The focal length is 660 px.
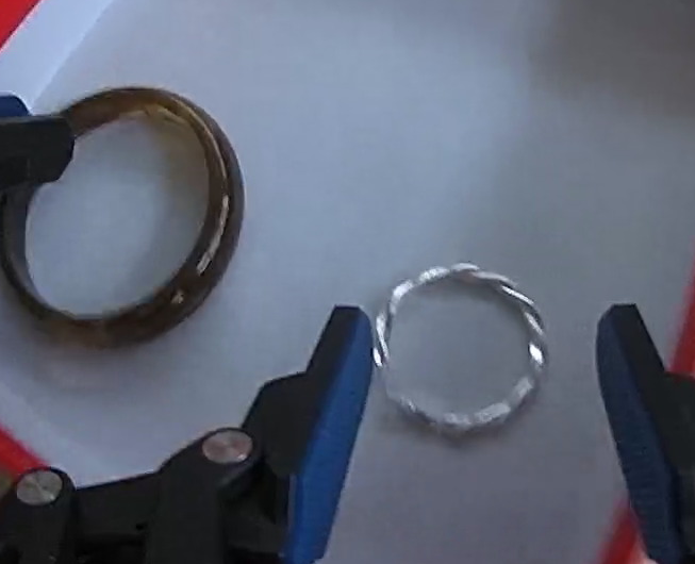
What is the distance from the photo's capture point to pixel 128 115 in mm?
184

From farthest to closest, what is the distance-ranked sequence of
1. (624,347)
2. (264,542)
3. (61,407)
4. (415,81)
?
1. (415,81)
2. (61,407)
3. (624,347)
4. (264,542)

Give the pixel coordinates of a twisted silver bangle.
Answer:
[462,349]

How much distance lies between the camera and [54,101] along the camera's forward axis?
0.192 m

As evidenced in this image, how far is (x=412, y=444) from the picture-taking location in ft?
0.482

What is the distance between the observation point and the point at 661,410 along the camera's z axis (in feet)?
0.260

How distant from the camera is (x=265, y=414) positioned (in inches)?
3.55

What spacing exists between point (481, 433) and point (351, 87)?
0.331ft

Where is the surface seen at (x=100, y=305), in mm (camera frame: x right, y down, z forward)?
(-66, 9, 165)

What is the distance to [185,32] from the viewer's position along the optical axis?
0.638ft

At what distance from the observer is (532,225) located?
0.159 m

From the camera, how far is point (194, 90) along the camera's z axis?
0.611ft

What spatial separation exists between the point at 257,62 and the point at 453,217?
77 mm

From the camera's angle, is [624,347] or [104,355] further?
[104,355]

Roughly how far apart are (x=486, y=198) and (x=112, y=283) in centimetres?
10.1

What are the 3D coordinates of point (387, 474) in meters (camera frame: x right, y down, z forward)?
(0.008, 0.044, 0.146)

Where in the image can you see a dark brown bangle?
[211, 222]

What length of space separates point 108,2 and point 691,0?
0.195 metres

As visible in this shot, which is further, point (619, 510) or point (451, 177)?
point (451, 177)
